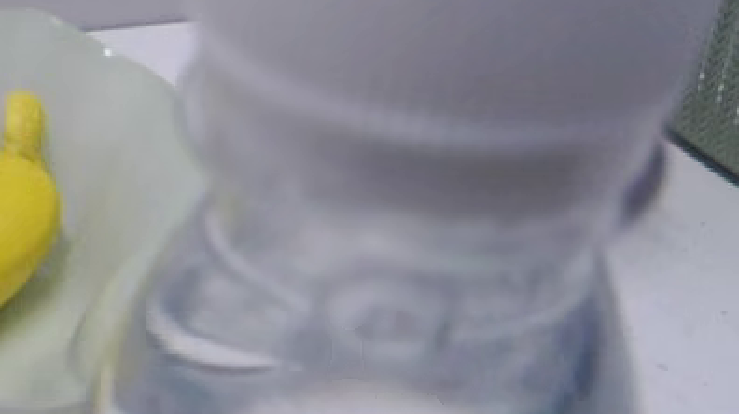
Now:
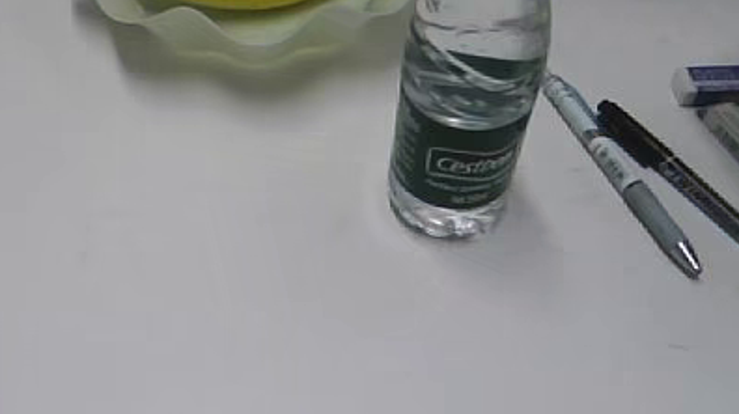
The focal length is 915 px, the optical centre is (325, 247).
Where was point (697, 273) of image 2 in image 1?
out of view
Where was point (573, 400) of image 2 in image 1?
out of view
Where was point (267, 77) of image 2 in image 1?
out of view
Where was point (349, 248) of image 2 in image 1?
out of view
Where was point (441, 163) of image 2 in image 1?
out of view
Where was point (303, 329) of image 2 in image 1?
out of view
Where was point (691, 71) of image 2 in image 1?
out of view
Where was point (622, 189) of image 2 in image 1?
out of view
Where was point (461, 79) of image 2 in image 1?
out of view
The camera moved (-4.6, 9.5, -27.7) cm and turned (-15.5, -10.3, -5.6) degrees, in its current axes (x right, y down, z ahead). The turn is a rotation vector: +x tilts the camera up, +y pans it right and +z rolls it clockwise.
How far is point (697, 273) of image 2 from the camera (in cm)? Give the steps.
In image 1: out of view, so can't triangulate
Depth by eye ≈ 42.9 cm
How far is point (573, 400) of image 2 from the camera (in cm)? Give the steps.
In image 1: out of view, so can't triangulate
Depth by eye ≈ 38.9 cm
